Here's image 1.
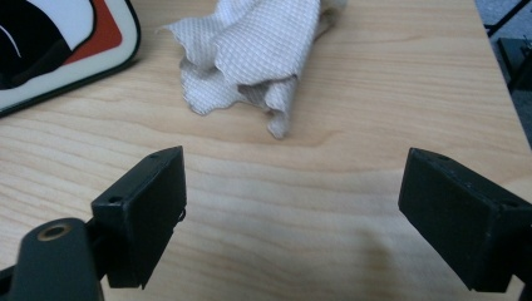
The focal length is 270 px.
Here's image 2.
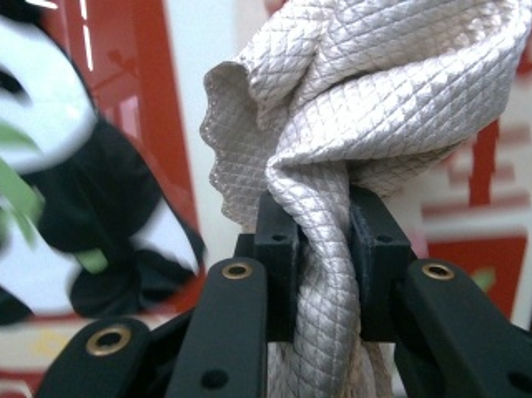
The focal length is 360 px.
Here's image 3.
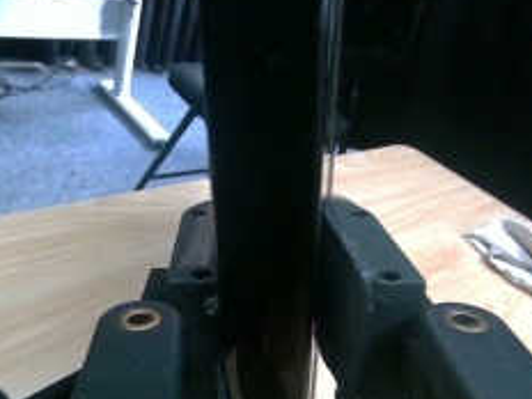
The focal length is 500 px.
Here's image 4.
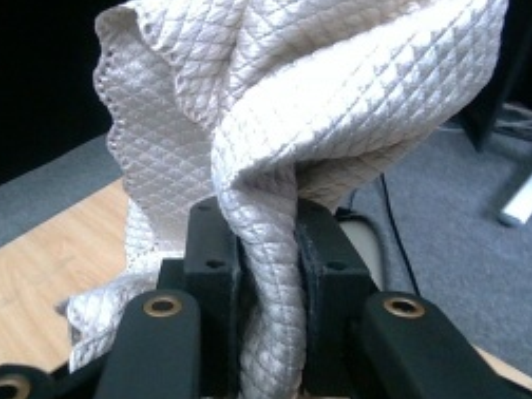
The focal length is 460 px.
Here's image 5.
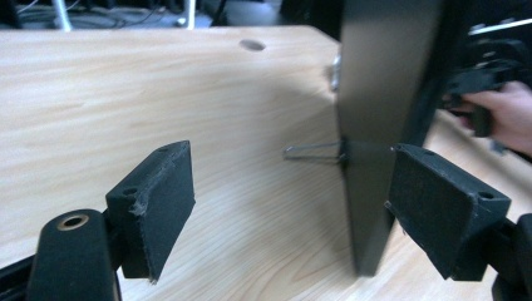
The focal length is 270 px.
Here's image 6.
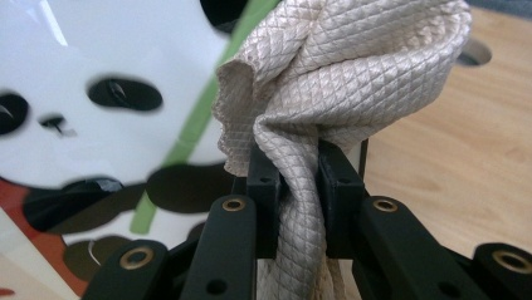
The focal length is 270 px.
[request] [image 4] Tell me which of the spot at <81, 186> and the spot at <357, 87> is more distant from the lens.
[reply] spot at <81, 186>
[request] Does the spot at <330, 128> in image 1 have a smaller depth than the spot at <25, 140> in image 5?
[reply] Yes.
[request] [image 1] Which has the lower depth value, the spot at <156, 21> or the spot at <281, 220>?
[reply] spot at <281, 220>
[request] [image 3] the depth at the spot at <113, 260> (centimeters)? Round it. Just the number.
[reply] 36
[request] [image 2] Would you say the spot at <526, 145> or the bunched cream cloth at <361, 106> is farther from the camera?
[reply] spot at <526, 145>
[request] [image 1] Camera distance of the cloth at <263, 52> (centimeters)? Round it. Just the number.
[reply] 13
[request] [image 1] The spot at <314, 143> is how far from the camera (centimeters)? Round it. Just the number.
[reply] 14
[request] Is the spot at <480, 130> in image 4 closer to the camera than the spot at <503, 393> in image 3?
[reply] No.
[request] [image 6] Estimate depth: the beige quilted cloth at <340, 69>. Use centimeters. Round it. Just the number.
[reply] 8
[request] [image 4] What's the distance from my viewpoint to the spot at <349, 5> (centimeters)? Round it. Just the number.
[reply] 8
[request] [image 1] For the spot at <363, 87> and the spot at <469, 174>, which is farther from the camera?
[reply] spot at <363, 87>
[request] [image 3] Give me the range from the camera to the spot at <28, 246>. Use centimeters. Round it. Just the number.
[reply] 34
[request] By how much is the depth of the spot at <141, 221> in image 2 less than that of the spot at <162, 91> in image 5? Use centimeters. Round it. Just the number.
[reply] 21
